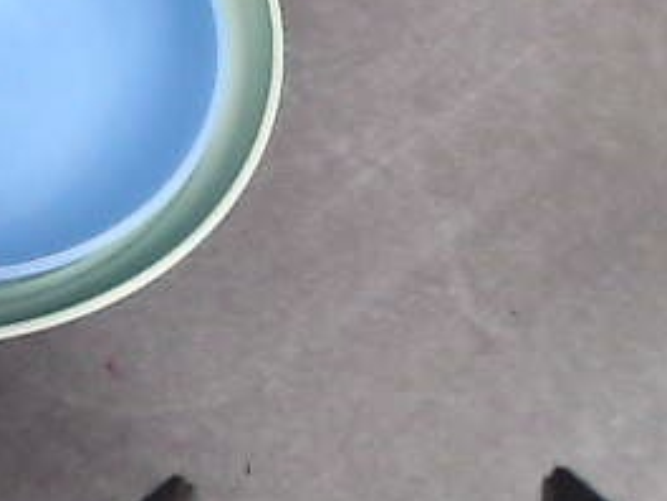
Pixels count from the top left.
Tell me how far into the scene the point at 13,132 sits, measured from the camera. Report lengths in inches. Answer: 13.1 inches
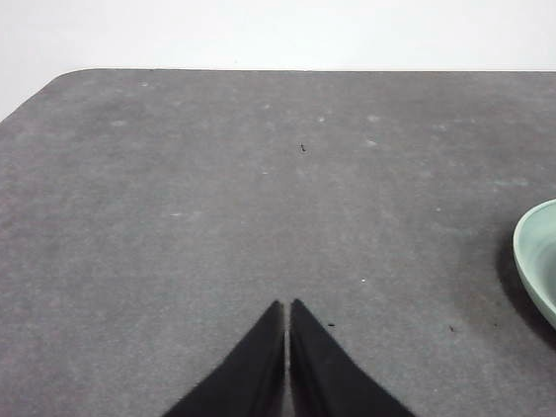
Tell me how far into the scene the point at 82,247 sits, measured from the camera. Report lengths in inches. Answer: 13.1 inches
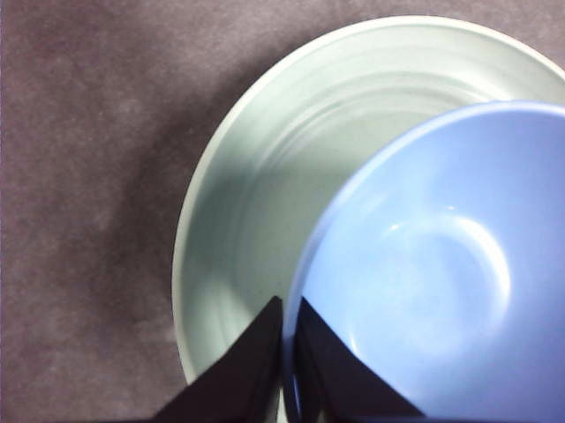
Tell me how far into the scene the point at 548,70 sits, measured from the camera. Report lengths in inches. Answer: 6.5 inches
